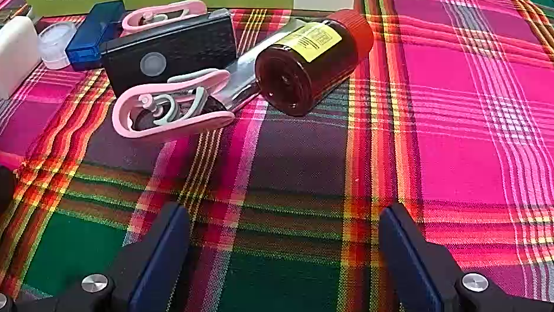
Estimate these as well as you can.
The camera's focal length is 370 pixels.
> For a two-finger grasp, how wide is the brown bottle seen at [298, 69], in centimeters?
About 2.8 centimeters, judging by the image.
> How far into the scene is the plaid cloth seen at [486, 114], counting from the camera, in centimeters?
It's roughly 15.9 centimeters from the lens.
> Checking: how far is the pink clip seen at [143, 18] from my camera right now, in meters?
The pink clip seen at [143, 18] sits about 0.195 meters away.
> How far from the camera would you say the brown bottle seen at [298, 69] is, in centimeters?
About 13.8 centimeters.
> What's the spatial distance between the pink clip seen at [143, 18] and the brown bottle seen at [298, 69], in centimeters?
11.0 centimeters or so.
